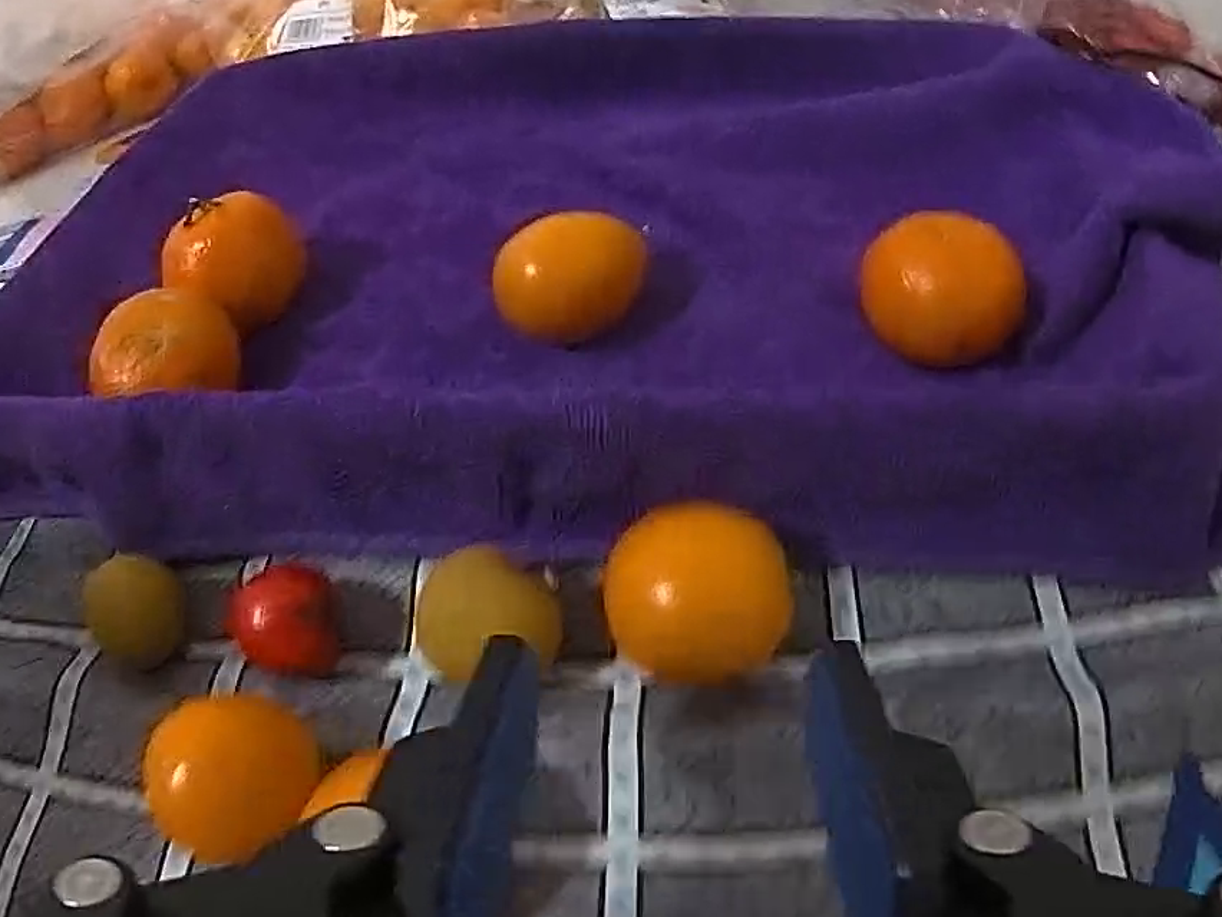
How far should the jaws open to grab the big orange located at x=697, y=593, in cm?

3.4 cm

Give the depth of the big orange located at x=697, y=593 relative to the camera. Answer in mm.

150 mm

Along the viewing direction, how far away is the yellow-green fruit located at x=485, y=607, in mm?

154 mm

